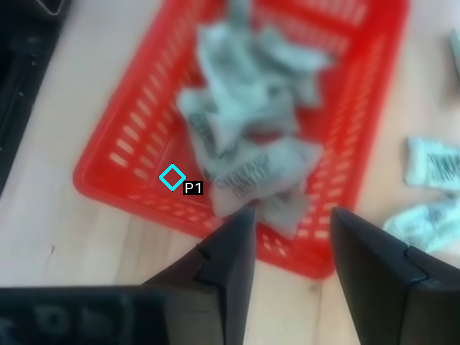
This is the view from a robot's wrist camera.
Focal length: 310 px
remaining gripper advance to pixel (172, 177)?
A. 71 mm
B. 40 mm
A. 71 mm
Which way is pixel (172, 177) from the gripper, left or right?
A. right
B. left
B. left
